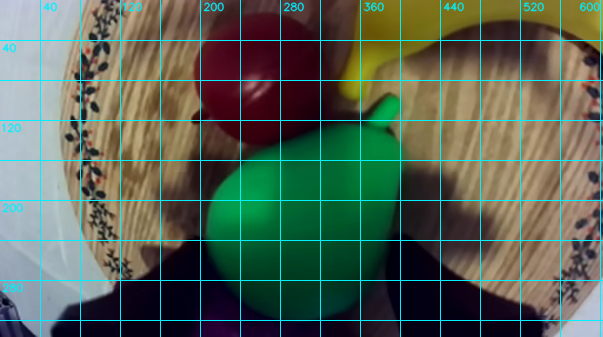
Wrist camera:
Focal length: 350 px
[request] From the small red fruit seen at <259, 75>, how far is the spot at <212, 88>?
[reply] 1.7 cm.
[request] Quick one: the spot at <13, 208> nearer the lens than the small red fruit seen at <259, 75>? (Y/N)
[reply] N.
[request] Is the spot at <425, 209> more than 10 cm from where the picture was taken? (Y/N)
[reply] Y.
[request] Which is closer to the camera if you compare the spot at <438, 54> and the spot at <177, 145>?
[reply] The spot at <438, 54>.
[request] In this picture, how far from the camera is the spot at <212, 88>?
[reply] 11.0 cm.
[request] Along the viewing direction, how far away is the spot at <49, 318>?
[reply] 23.8 cm.
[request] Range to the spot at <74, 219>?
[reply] 19.7 cm.
